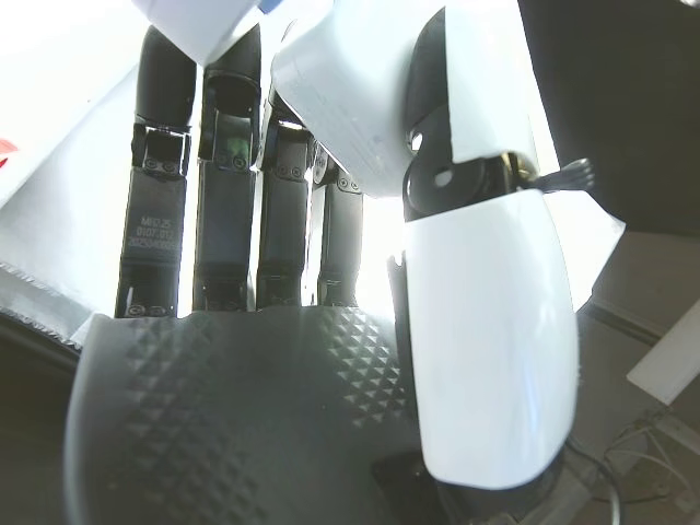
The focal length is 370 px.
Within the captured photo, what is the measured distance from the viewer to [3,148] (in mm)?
197

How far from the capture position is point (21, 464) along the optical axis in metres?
0.460

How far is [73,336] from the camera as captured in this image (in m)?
0.450
